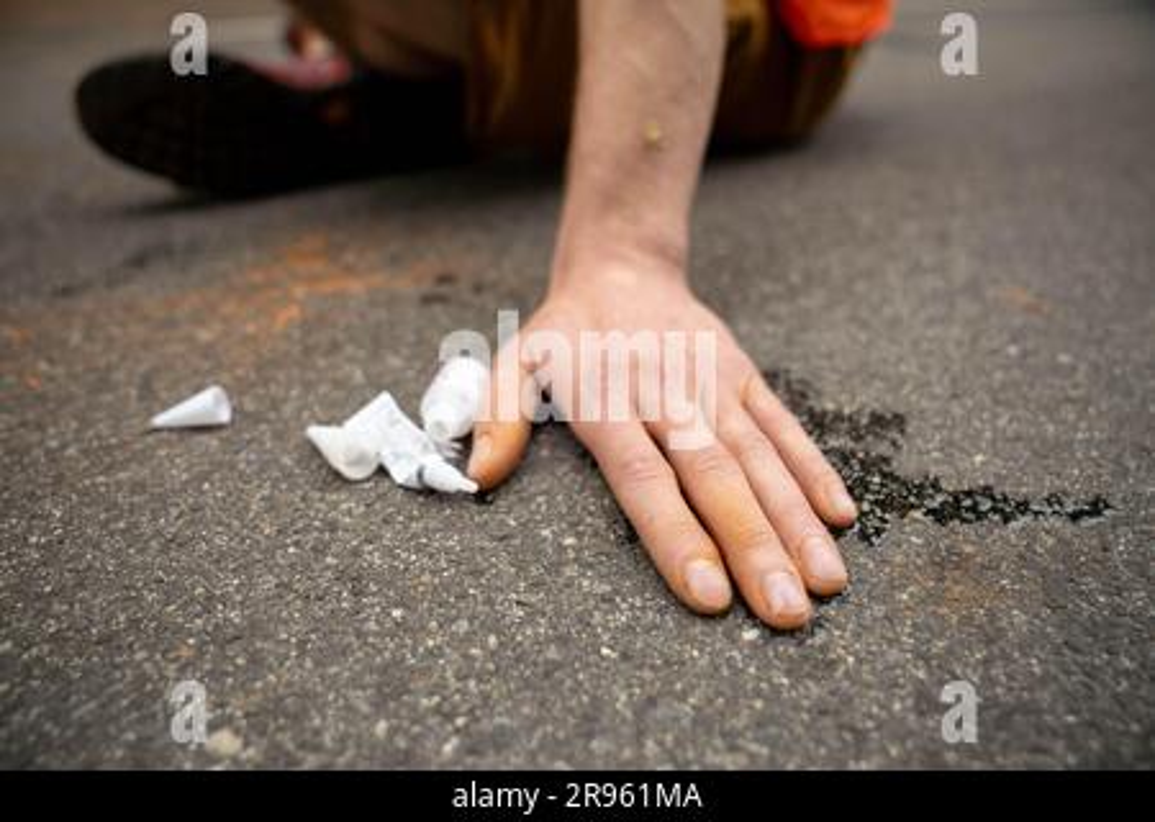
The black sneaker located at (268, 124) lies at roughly 68 centimeters from the camera.
